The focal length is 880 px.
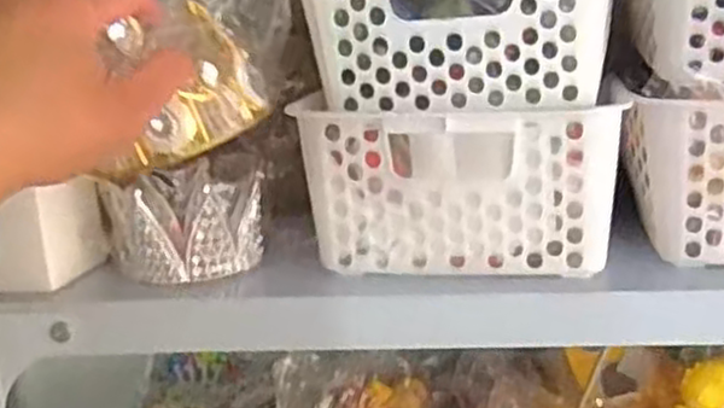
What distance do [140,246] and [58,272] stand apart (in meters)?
0.05

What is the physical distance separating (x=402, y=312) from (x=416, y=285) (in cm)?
2.6

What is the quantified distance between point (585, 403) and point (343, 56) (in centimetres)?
27.5

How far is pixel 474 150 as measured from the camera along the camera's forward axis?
44.6cm

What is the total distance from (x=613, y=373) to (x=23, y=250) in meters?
0.36

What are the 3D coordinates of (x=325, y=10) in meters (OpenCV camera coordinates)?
(-0.018, -0.102, 0.463)

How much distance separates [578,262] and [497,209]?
53mm

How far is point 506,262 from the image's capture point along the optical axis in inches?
18.34

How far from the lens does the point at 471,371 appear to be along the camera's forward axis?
2.043 feet

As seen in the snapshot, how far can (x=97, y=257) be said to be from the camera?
0.53 metres

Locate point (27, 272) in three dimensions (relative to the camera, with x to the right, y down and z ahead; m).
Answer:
(-0.178, 0.036, 0.490)

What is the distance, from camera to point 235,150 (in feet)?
1.90

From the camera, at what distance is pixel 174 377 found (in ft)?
2.61

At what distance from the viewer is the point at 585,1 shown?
441 millimetres

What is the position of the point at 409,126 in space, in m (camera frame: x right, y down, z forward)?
(0.026, -0.040, 0.451)

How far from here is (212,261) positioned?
495mm

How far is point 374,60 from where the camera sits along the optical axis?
462 mm
